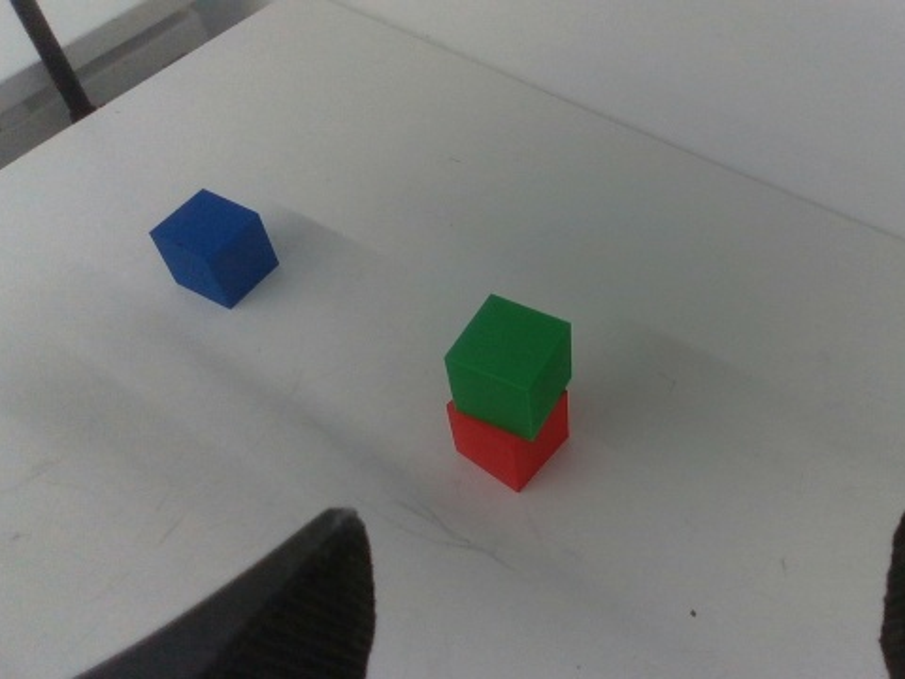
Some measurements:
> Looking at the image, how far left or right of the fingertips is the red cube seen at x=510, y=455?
Left: 2.0 inches
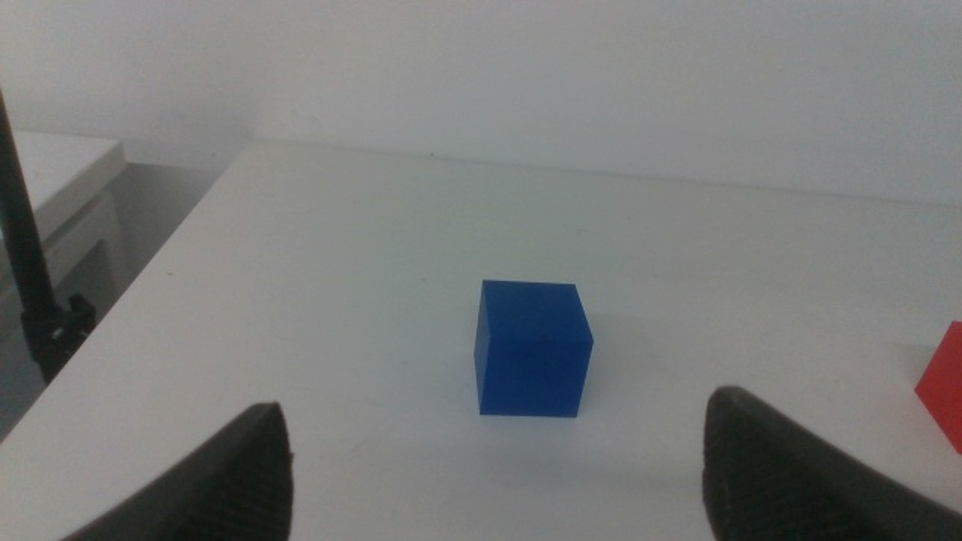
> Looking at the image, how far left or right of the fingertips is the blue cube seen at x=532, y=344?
Right: 0.8 inches
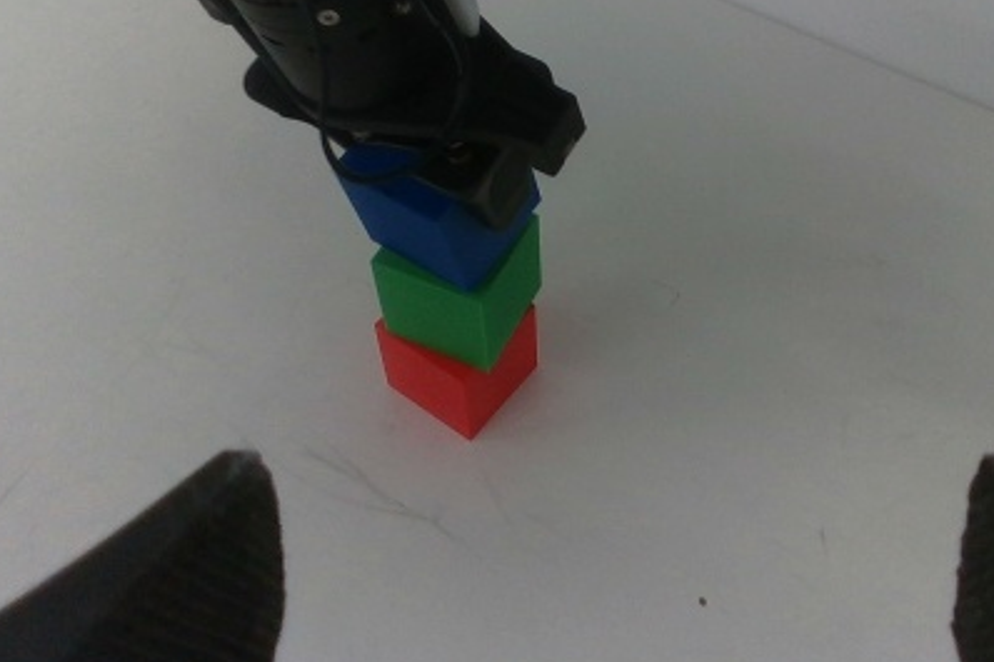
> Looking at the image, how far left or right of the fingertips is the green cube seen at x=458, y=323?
Left: 1.9 inches
